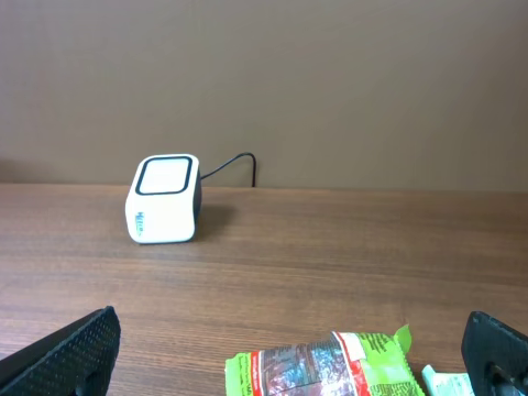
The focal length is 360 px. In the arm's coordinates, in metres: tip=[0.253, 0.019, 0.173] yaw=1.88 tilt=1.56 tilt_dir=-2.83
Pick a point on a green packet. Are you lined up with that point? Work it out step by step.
Green packet: pixel (352, 364)
Spot straight below the gripper: below the picture
Offset right in the picture ≈ 0.039 m
Offset up in the picture ≈ 0.098 m
Picture right, in the arm's axes = (cos(yaw), sin(yaw)) = (cos(1.88), sin(1.88)) = (-0.304, 0.953)
Picture up, in the arm's axes = (-sin(yaw), cos(yaw)) = (-0.953, -0.304)
Move = offset right × picture right + offset up × picture up = 0.039 × (-0.304, 0.953) + 0.098 × (-0.953, -0.304) = (-0.105, 0.007) m
Goal = tip + move = (0.253, 0.019) + (-0.105, 0.007) = (0.148, 0.026) m
Length of the move = √((-0.105)² + 0.007²) = 0.105 m
Lined up (within 0.02 m)? 0.105 ≥ 0.02, so no
